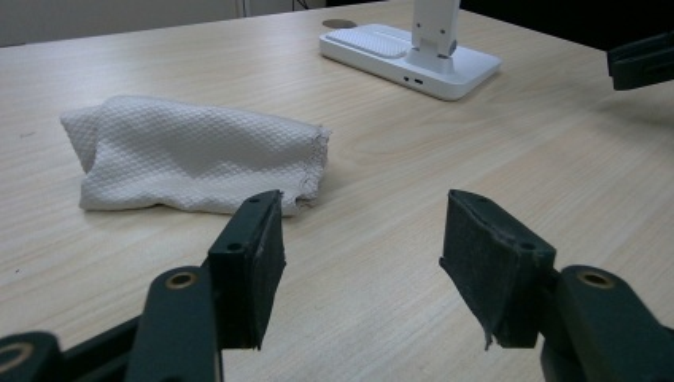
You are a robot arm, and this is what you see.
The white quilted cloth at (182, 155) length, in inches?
around 5.4 inches
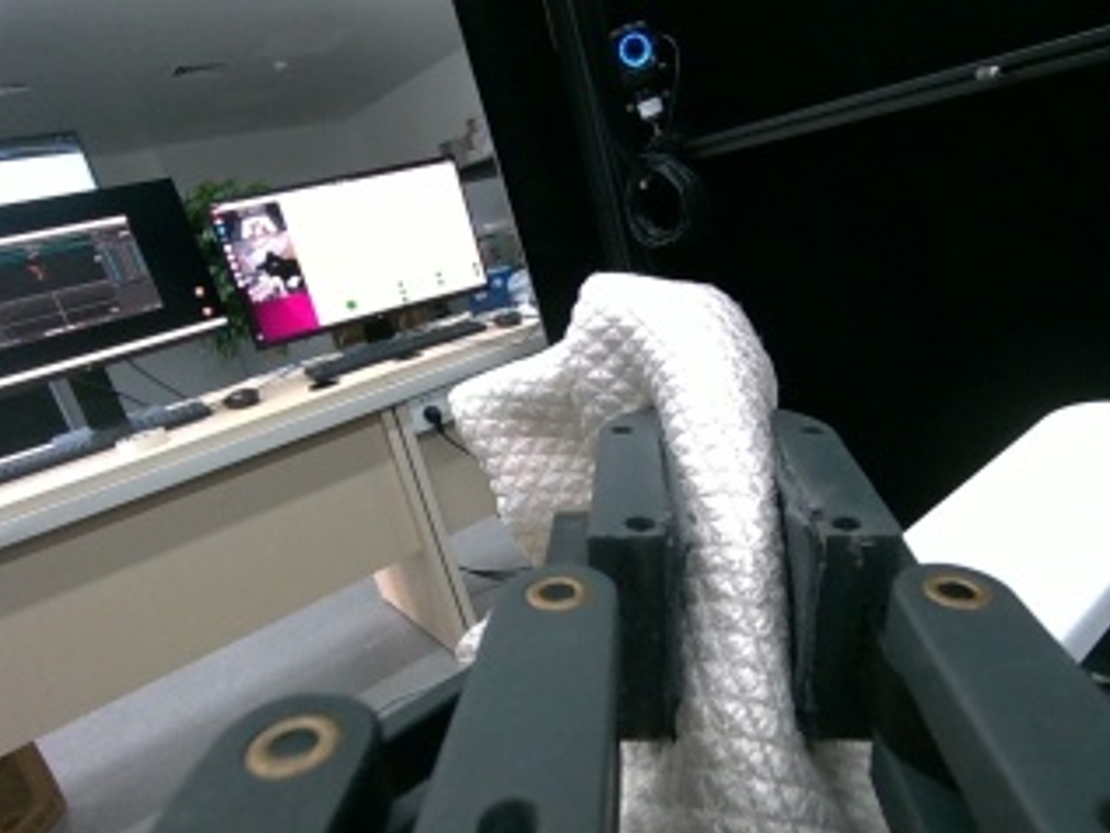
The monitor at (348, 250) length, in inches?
around 22.8 inches
